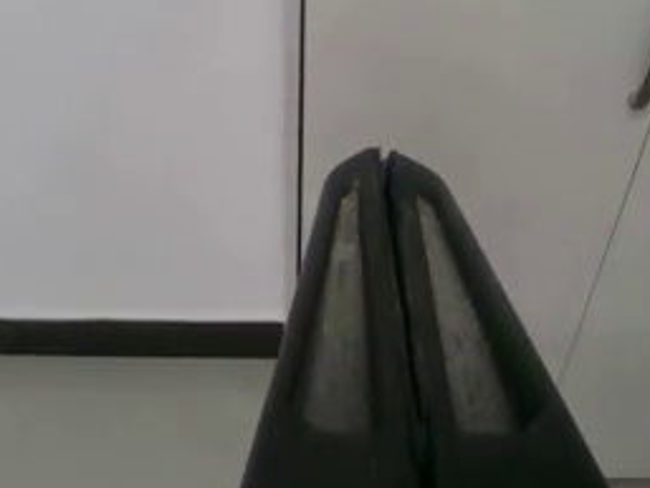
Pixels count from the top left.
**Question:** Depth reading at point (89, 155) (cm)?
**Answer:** 86.0

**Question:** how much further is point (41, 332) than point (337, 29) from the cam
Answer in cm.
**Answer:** 58.2

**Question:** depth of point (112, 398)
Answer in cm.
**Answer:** 103.4

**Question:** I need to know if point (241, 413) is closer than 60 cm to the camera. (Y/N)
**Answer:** N

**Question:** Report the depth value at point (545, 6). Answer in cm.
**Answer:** 46.6

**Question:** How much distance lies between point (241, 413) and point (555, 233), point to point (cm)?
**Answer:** 54.6

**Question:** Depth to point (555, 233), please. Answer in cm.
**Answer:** 60.0

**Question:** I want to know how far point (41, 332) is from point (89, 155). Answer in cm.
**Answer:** 29.8

